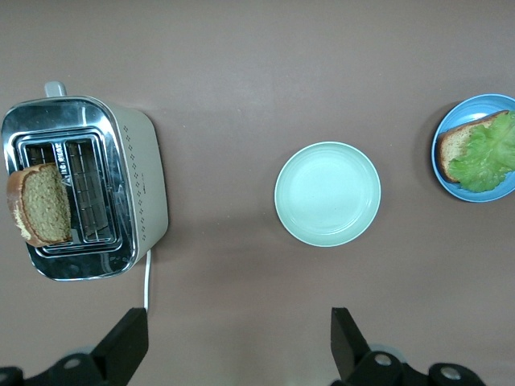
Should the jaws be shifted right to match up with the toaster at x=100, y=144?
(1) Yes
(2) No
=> 2
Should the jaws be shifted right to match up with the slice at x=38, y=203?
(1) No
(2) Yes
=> 1
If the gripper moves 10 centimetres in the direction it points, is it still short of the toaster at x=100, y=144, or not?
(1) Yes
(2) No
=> 1
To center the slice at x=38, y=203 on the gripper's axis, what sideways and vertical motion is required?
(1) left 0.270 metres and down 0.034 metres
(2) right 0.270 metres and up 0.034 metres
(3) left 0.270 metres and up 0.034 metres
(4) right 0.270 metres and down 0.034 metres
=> 3
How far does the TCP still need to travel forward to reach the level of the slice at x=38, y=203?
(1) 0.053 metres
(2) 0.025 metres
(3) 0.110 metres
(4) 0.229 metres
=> 4
